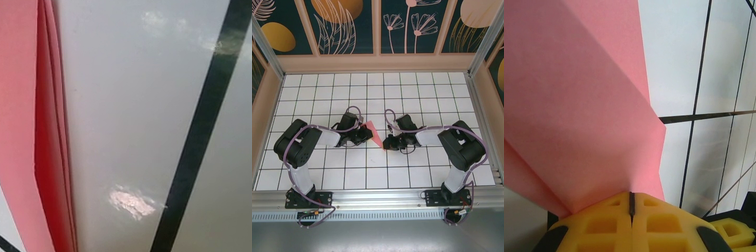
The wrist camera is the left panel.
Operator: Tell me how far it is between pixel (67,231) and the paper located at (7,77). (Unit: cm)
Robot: 4.0 cm or so.
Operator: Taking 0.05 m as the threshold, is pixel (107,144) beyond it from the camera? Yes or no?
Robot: Yes.
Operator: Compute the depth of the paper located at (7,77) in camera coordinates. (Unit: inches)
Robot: 3.6 in.
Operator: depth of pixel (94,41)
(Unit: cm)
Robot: 7.8 cm or so.
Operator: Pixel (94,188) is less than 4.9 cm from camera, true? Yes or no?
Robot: No.
